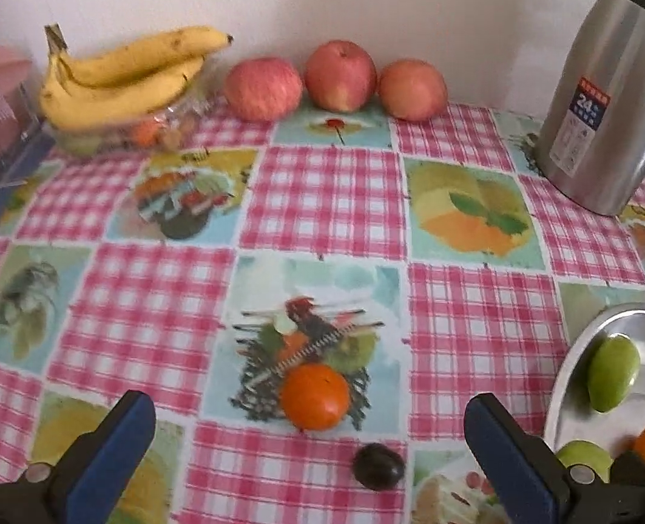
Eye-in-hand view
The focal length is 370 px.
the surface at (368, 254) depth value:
26.5 centimeters.
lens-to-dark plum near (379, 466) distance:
16.3 centimeters.
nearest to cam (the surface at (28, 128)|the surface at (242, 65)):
The surface at (242, 65).
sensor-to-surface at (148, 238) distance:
27.4 centimeters.
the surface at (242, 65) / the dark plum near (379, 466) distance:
35.9 centimeters.
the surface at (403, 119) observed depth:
37.7 centimeters.
